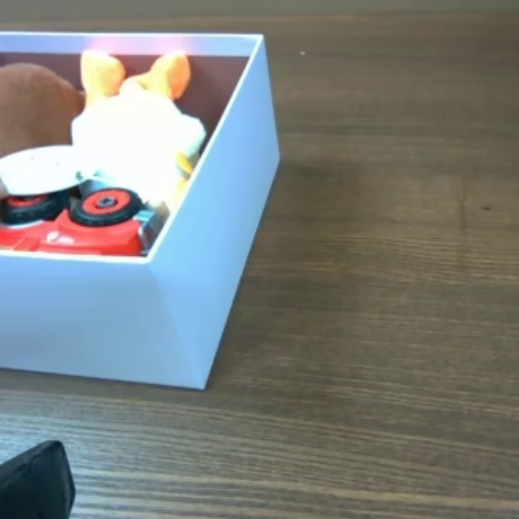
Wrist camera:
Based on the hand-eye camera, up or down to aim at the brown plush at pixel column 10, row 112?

up

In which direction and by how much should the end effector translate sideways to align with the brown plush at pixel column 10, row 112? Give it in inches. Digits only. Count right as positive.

-7

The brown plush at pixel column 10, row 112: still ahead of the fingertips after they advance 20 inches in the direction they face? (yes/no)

no

